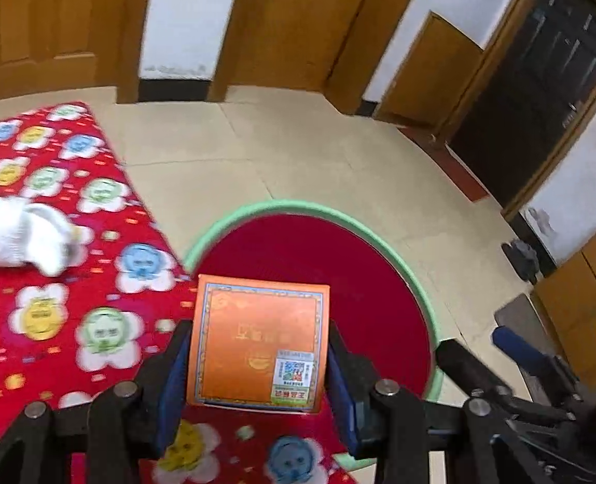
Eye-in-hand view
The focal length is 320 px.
### Work out how far the crumpled white tissue at (11,233) is from the red flowered tablecloth at (57,318). A rough figure will do.
6 cm

### Quick one: depth of the red flowered tablecloth at (57,318)? A rough figure will do.
14 cm

### please estimate depth for the orange box at (260,342)
A rough figure will do.
10 cm

### How far away from the viewer does the crumpled white tissue at (11,233) sit? A rough figure will do.
12 cm

### Can you tell how far the surface at (425,216) is from the camera? A rough figure will do.
149 cm

### Quick check: how far is the orange box at (260,342) from the surface at (425,216)? A rough figure will do.
154 cm

### Can you tell me which is farther away, the surface at (188,446) or the surface at (389,90)?
The surface at (389,90)

